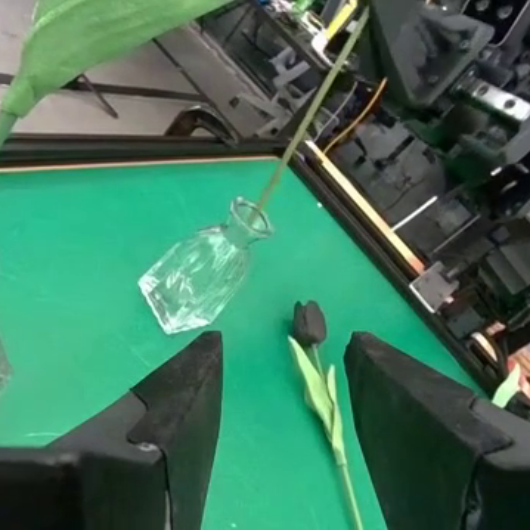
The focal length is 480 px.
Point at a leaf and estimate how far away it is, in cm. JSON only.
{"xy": [316, 391], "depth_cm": 42.4}
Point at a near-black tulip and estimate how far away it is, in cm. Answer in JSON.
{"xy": [309, 328], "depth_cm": 45.9}
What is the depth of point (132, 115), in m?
2.27
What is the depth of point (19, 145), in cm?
38.9
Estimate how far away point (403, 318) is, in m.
0.64
